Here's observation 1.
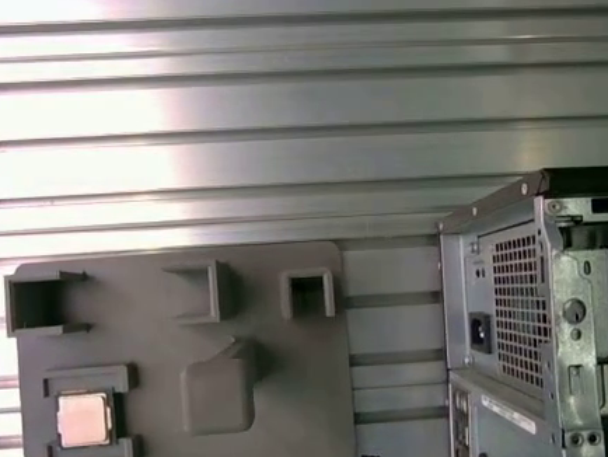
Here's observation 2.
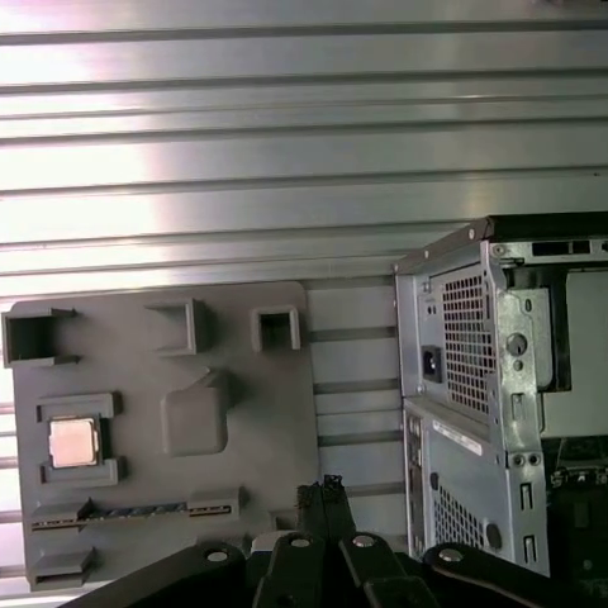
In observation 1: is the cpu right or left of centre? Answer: left
